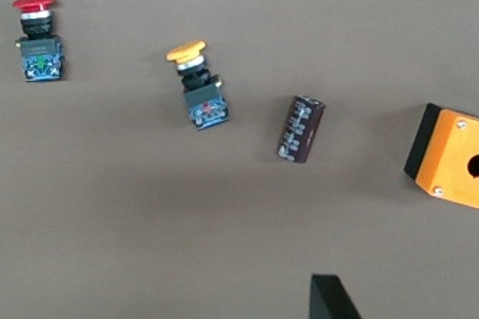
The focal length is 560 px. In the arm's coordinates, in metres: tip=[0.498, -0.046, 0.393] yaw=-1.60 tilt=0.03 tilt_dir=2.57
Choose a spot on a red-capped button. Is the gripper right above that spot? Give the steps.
Red-capped button: at (35, 3)
Where the gripper would land: (180, 87)
Error right in the image ~ -0.132 m
Error up in the image ~ 0.084 m
Image right, in the arm's axes = (cos(yaw), sin(yaw)) = (cos(-1.60), sin(-1.60)) = (-0.029, -1.000)
Image up, in the arm's axes = (-sin(yaw), cos(yaw)) = (1.000, -0.029)
Move = error right * image right + error up * image up = -0.132 * (-0.029, -1.000) + 0.084 * (1.000, -0.029) = (0.088, 0.130) m
Goal = tip + move = (0.498, -0.046) + (0.088, 0.130) = (0.586, 0.084) m
Distance to move = sqrt(0.088**2 + 0.130**2) = 0.157 m
Lined up (within 0.02 m)? 0.157 >= 0.02, so no
